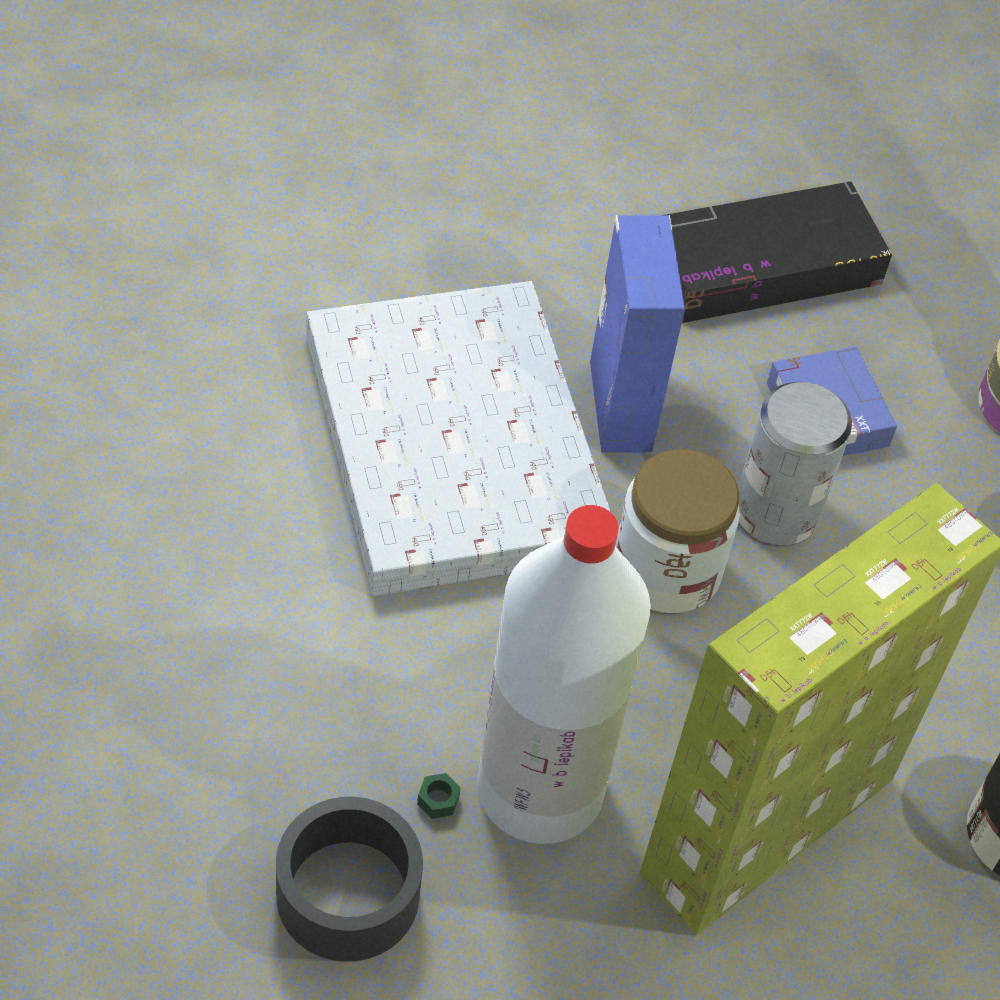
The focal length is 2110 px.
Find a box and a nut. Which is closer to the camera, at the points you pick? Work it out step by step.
Box: at (776, 250), depth ≈ 171.3 cm
Nut: at (443, 785), depth ≈ 143.7 cm
Depths: 143.7 < 171.3
Closer: nut
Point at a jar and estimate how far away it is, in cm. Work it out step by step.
Location: (679, 527)
Edge pixels: (656, 610), (696, 451)
Apparent span = sqrt((696 - 656)^2 + (610 - 451)^2) = 164 px
True span ≈ 12.1 cm
Distance from the camera = focal length * true span / apparent span = 2110 * 12.1 / 164 = 155.7 cm
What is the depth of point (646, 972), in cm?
137.7
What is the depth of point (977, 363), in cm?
170.9
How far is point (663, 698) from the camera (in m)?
1.500
